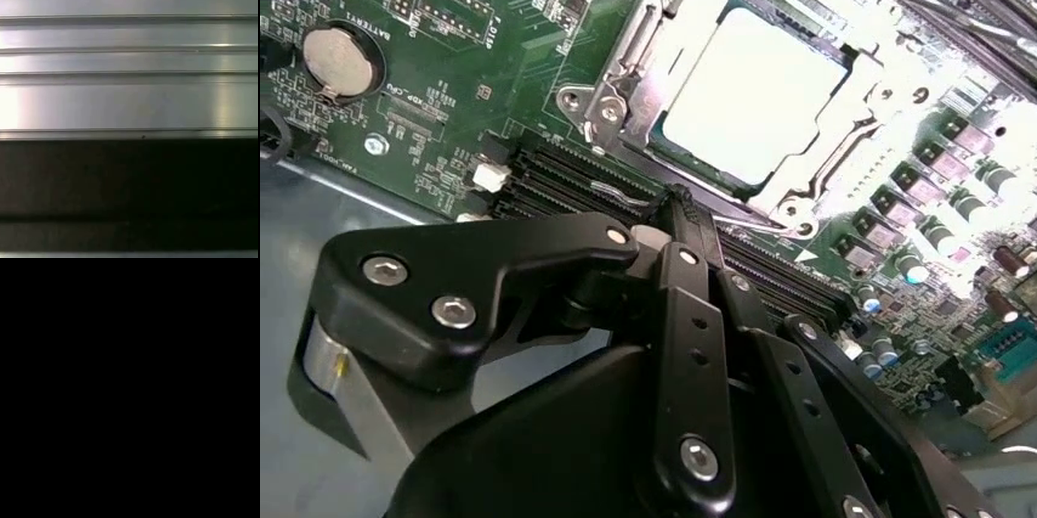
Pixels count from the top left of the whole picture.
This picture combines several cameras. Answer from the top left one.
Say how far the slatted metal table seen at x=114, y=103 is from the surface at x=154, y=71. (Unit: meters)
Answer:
0.037 meters.
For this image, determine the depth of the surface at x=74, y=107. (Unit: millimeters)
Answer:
220 millimeters.
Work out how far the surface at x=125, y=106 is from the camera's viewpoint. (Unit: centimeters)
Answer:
22.3 centimeters.
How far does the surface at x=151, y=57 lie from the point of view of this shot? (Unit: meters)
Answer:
0.219 meters.
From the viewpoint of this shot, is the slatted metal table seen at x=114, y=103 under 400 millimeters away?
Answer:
Yes.
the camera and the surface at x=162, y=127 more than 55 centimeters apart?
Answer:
No.
